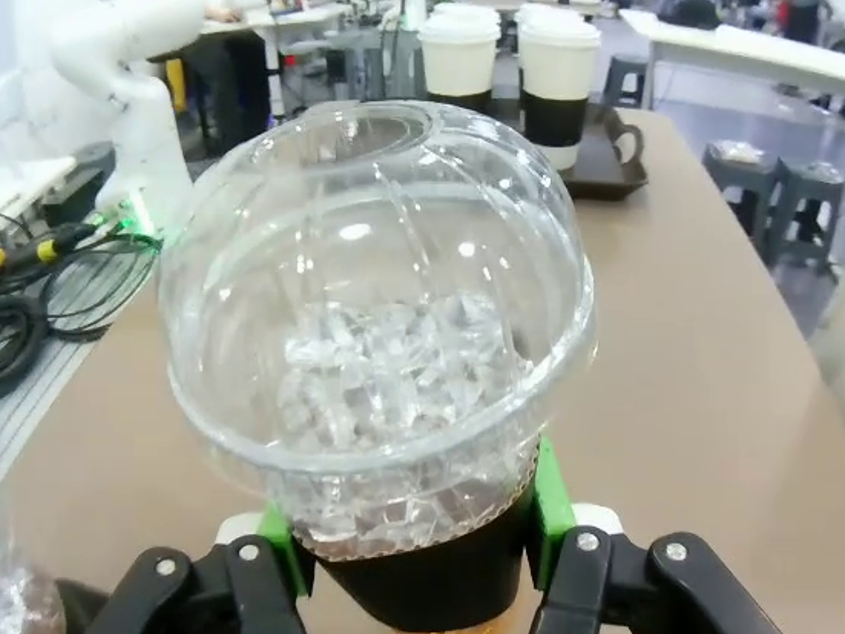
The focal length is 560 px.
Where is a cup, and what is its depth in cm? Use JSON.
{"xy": [557, 48], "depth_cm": 53.8}
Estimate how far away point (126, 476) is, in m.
0.294
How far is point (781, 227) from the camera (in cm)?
205.4
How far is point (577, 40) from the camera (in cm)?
53.3
